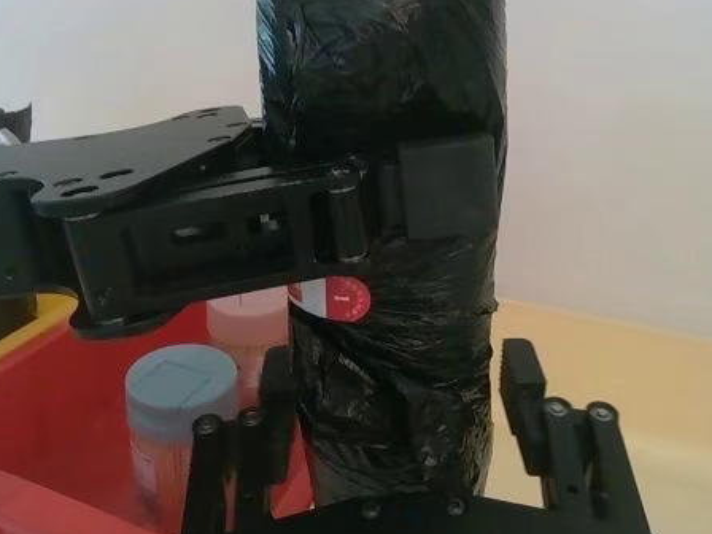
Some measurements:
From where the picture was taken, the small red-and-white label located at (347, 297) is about twelve centimetres away.
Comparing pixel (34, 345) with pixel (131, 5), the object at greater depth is pixel (131, 5).
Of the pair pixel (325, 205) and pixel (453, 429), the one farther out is pixel (453, 429).
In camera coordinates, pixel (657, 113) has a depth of thirty-eight centimetres.
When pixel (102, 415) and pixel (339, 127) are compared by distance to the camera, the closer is pixel (339, 127).
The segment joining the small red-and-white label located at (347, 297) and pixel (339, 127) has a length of three centimetres.
